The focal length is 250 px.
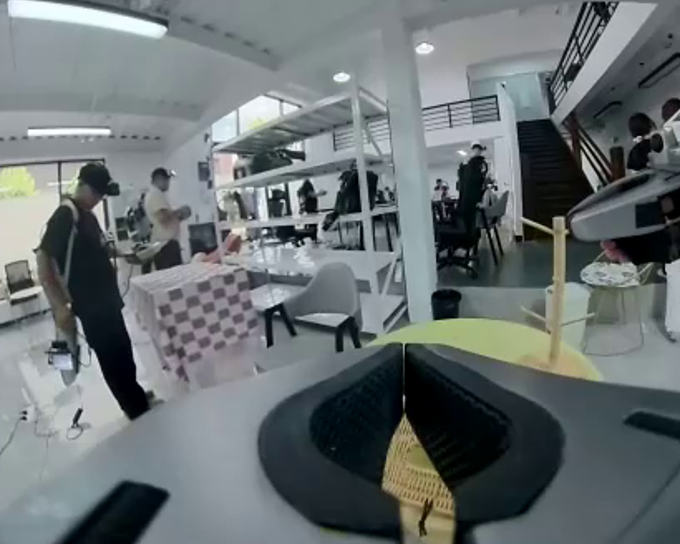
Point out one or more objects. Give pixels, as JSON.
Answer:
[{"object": "wicker box", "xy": [415, 480]}]

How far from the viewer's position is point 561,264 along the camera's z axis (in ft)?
1.152

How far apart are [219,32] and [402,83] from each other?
186.3 centimetres

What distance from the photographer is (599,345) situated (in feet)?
3.697

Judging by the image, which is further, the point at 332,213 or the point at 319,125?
the point at 319,125

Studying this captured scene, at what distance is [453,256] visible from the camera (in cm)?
227.2

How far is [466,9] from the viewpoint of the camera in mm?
1124

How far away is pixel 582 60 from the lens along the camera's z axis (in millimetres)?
2000

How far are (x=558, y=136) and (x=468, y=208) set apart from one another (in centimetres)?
480.1

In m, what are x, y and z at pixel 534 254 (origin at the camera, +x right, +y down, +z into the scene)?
(2.178, -0.115, 2.292)

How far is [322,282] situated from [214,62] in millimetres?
2808

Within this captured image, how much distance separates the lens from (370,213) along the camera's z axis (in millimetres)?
1618

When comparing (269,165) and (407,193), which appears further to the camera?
(269,165)

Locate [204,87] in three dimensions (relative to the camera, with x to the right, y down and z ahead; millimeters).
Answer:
(-1938, -2302, 2695)

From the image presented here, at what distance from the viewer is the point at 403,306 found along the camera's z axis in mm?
2240

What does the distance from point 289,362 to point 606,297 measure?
210.7 centimetres

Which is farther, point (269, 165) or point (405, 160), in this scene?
point (269, 165)

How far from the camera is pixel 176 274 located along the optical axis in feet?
5.798
